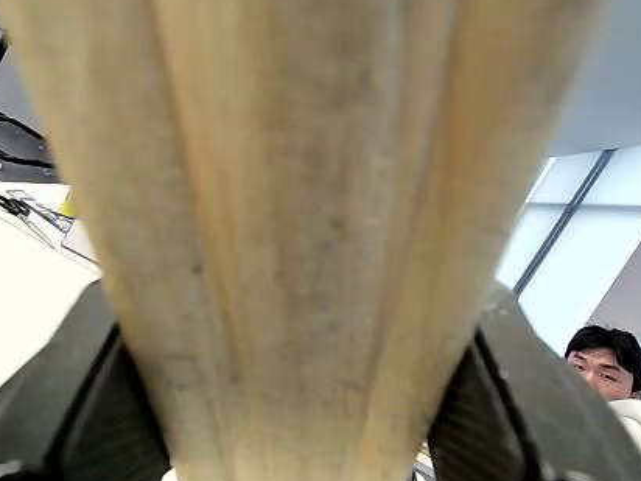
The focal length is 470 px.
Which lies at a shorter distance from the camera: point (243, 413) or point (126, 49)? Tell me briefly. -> Looks like point (126, 49).
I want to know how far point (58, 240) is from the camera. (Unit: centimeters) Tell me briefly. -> Depth: 85.8 centimetres.
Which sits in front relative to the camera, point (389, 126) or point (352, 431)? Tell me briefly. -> Point (389, 126).
